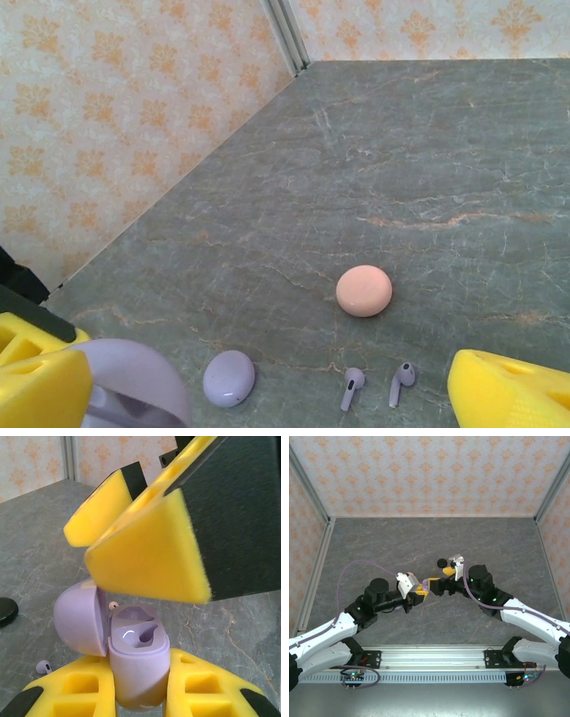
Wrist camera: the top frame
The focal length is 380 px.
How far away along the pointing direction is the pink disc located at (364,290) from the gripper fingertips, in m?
0.201 m

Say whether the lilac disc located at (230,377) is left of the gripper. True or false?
true

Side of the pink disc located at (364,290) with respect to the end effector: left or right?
right

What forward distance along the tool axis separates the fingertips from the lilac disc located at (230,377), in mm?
167 mm

